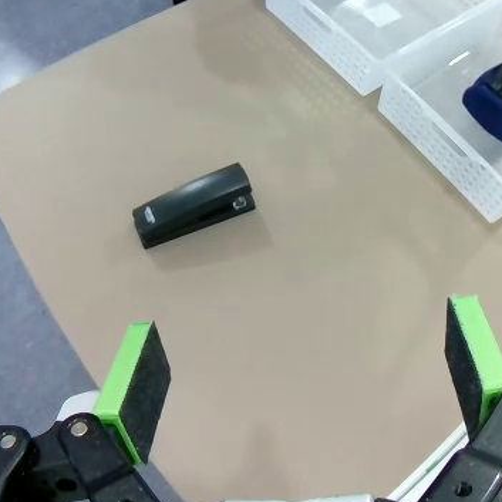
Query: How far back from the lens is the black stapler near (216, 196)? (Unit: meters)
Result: 0.48 meters
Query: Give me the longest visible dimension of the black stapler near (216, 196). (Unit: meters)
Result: 0.11 meters
